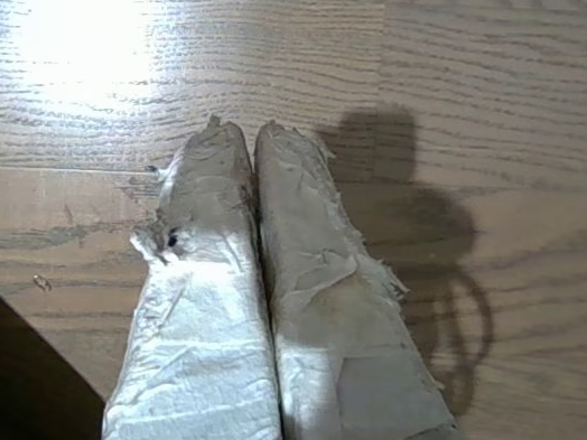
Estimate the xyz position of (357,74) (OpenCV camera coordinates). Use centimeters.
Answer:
(4.5, -10.6, 53.7)

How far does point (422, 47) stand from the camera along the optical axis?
53.9 centimetres

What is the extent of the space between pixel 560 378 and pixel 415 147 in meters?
0.22

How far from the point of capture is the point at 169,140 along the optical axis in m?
0.53

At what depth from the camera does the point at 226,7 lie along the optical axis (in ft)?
1.69

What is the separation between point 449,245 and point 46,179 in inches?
12.15

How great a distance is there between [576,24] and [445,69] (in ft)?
0.32

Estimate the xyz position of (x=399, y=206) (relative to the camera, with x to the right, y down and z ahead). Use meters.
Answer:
(0.077, -0.011, 0.560)

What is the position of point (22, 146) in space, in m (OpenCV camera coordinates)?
(-0.202, -0.055, 0.516)

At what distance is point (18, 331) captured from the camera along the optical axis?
54.4 centimetres

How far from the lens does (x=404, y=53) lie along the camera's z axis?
0.54 metres

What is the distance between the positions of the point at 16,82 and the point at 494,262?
1.262 ft

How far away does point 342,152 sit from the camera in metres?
0.55

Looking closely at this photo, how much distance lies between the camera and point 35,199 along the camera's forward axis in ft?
1.72

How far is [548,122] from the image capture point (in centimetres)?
56.1

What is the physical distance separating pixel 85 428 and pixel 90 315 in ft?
0.31

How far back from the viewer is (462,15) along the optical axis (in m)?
0.54
